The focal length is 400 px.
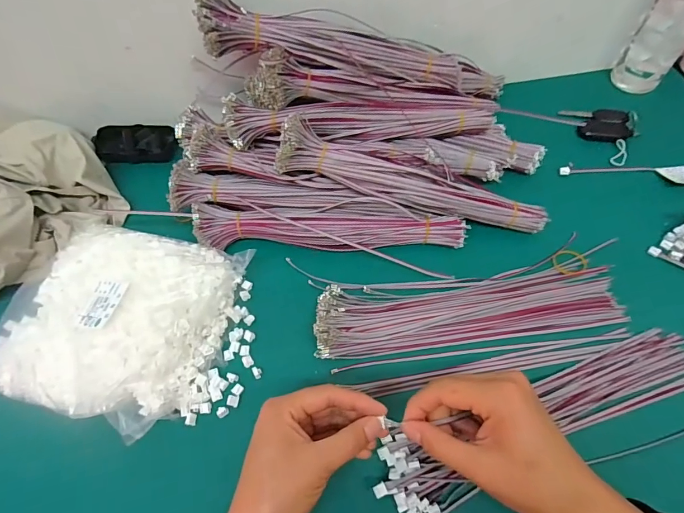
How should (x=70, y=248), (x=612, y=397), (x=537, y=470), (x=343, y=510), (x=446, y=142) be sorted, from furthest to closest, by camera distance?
1. (x=446, y=142)
2. (x=70, y=248)
3. (x=612, y=397)
4. (x=343, y=510)
5. (x=537, y=470)

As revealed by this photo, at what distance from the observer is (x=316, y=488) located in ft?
0.868

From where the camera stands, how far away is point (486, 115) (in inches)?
18.28

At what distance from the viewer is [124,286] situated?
374 millimetres

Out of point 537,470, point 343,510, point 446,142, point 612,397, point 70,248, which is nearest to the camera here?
point 537,470

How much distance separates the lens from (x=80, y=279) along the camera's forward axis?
0.399 m

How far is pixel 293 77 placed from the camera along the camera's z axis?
1.373ft

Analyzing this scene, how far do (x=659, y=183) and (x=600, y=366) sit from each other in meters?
0.251

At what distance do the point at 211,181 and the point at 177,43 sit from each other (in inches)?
10.16

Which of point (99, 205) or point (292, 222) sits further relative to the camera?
point (99, 205)

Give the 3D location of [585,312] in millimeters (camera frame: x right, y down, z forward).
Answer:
(239, 55, 407)

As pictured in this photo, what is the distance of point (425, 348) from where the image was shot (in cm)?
39.4

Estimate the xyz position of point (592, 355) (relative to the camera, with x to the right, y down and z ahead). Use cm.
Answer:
(23.5, 9.3, 38.9)

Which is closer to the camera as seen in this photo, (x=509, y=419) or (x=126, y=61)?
(x=509, y=419)

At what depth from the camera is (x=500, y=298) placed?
413 millimetres

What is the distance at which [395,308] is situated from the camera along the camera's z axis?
41.1 cm

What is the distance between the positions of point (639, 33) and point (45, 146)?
2.444 feet

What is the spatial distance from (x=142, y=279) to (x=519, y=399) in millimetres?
337

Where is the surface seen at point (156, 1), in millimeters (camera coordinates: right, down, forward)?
(-252, -344, 533)

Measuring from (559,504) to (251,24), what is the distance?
47.0 centimetres

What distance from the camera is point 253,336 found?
0.406 metres

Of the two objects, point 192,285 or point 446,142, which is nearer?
point 192,285

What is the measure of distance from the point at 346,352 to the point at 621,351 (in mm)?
256
